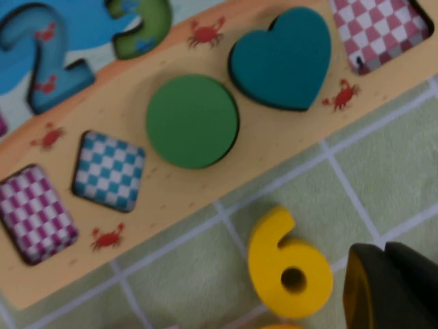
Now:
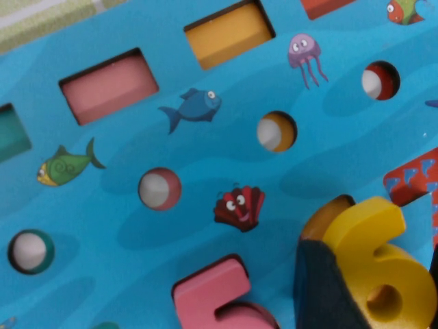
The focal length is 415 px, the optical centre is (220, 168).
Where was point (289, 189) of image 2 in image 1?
out of view
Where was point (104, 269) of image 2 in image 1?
out of view
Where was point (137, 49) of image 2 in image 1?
out of view
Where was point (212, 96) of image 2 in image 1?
out of view
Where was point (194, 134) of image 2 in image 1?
out of view
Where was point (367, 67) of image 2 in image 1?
out of view
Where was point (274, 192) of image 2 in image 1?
out of view
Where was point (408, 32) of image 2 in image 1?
out of view
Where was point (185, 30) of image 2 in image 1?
out of view
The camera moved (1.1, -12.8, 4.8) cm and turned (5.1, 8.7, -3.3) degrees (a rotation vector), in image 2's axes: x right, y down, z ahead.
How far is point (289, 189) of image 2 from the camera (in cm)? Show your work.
Same point in image 1: out of view, so can't triangulate
Estimated depth ≈ 13.2 cm
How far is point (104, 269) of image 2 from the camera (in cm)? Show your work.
Same point in image 1: out of view, so can't triangulate
Estimated depth ≈ 12.3 cm
